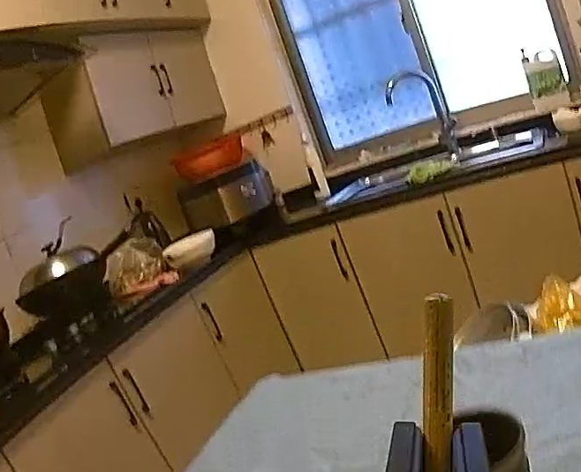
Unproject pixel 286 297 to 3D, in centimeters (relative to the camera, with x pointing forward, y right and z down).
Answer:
(192.4, -1.5, 21.7)

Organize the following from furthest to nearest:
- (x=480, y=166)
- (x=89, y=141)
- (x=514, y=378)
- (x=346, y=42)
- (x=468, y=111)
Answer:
1. (x=346, y=42)
2. (x=468, y=111)
3. (x=89, y=141)
4. (x=480, y=166)
5. (x=514, y=378)

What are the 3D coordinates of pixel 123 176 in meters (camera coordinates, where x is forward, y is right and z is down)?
(2.208, -0.711, -0.258)

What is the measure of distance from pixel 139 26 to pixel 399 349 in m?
1.569

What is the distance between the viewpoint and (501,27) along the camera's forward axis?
6.301 feet

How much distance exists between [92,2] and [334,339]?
1.486 meters

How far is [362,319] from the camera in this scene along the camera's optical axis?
5.983 feet

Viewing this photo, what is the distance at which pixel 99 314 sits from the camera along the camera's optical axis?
1569mm

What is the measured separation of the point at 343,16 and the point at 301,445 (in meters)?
2.025

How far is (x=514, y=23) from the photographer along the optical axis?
1890 mm

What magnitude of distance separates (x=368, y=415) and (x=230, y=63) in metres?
2.045

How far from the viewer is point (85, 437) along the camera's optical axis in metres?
1.169

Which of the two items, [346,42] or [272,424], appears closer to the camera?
[272,424]

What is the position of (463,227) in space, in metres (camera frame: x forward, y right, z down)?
(1.558, 0.509, -0.030)

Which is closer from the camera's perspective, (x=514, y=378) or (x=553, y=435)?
(x=553, y=435)

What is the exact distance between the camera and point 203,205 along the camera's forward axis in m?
1.913

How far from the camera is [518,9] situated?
73.38 inches

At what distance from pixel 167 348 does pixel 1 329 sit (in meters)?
0.478

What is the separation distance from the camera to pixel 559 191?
1.394 metres

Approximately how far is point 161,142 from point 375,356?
4.278 ft

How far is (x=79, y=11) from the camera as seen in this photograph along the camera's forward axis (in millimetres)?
1638

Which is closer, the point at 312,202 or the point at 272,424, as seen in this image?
the point at 272,424

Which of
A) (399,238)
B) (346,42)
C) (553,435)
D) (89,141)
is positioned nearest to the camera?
(553,435)
